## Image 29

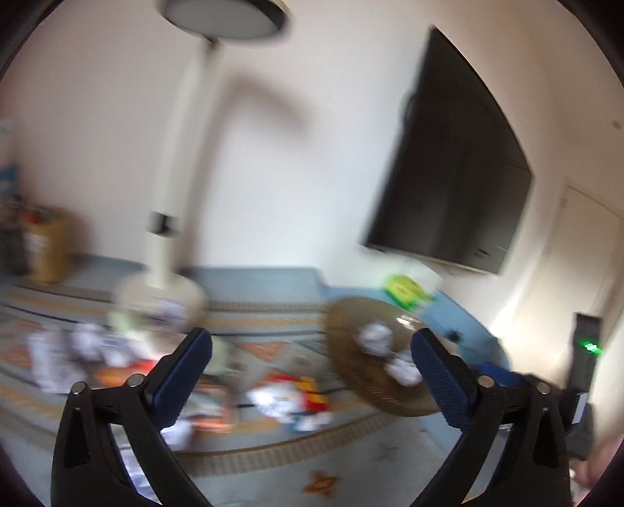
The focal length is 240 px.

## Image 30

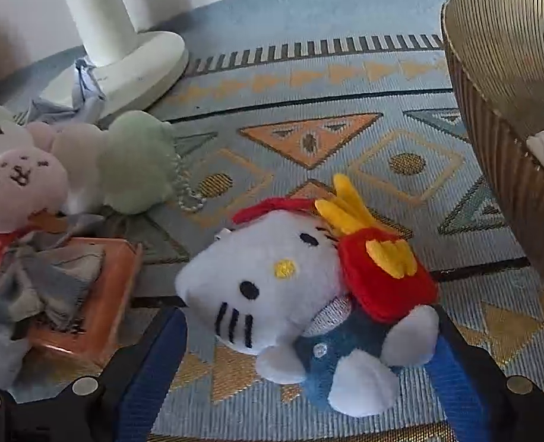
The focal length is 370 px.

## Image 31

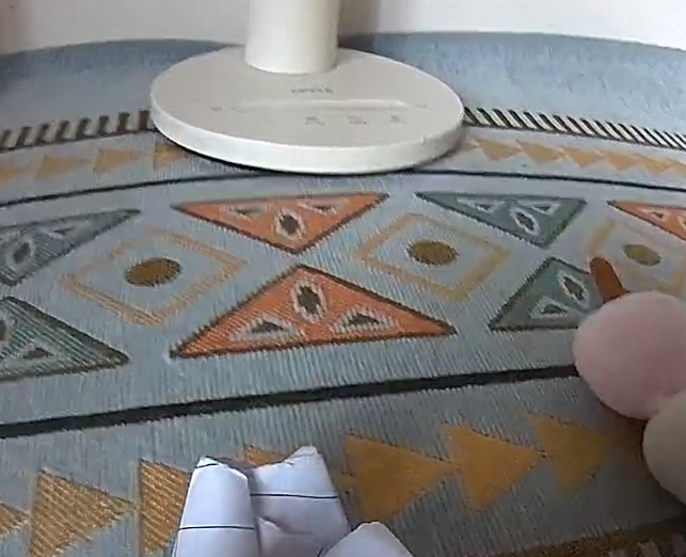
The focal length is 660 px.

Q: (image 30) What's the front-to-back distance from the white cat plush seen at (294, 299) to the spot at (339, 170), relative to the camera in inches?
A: 2.9 inches
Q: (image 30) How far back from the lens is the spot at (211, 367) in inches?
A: 5.2 inches
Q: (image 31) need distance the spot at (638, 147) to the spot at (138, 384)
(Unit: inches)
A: 13.2 inches
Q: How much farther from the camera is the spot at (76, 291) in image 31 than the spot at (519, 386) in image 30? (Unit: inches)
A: 5.5 inches
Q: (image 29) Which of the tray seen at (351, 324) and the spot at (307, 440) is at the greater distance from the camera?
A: the tray seen at (351, 324)
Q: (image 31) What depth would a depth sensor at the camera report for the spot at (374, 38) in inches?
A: 16.6 inches
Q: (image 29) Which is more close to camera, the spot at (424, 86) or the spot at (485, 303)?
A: the spot at (424, 86)
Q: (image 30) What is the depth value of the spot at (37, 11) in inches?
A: 11.9 inches
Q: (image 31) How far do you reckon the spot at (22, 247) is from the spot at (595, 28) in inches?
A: 16.5 inches
